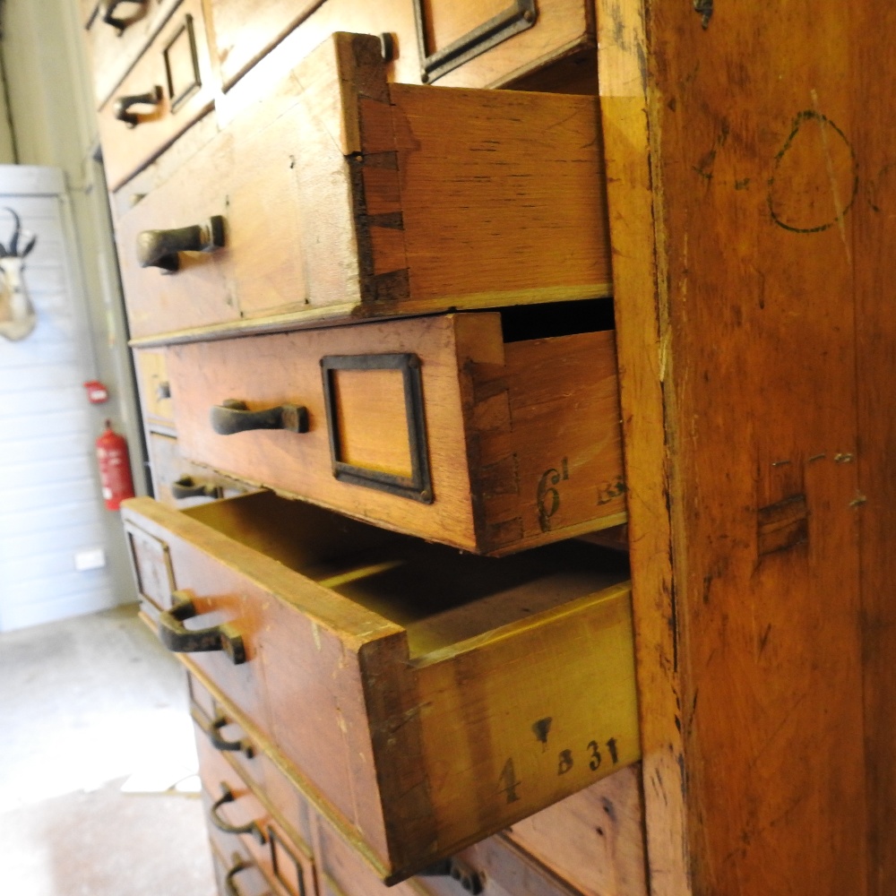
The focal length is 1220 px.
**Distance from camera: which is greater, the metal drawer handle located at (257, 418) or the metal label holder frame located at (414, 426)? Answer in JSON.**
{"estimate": "metal drawer handle"}

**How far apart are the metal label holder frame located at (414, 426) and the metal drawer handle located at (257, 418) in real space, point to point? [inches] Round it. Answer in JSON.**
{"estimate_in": 8}

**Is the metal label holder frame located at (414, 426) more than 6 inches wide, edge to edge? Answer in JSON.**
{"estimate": false}

